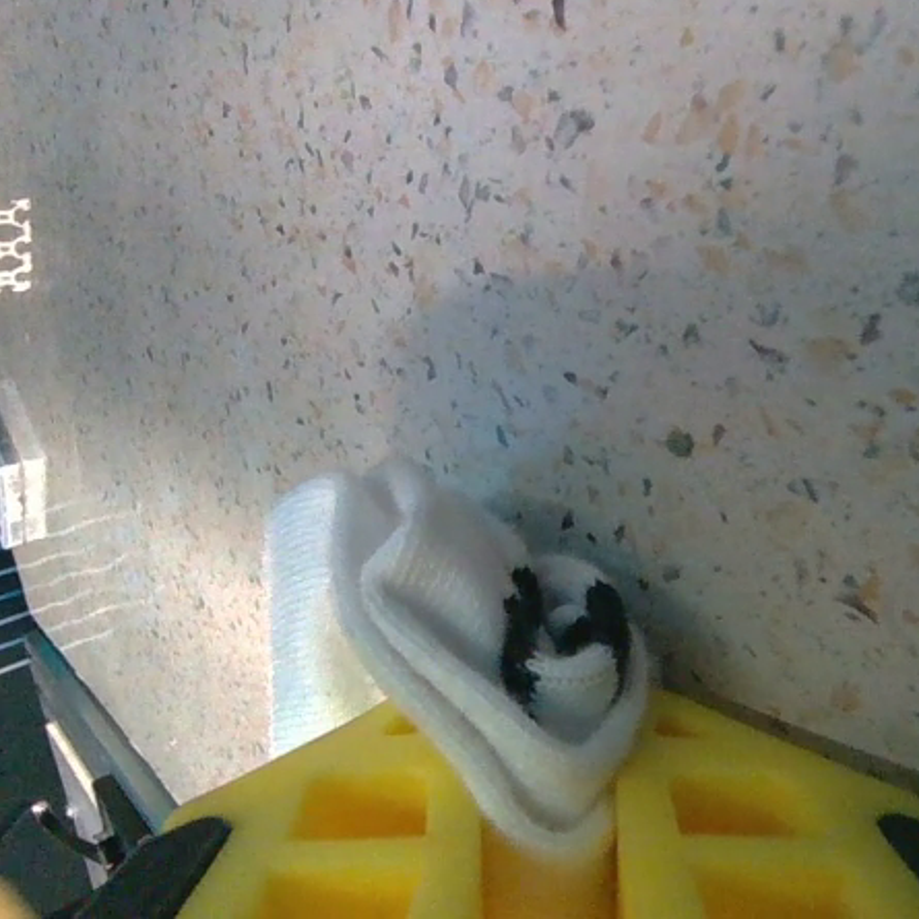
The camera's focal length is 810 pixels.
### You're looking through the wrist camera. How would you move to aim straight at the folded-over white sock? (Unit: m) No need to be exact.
left: 0.00; up: 0.02

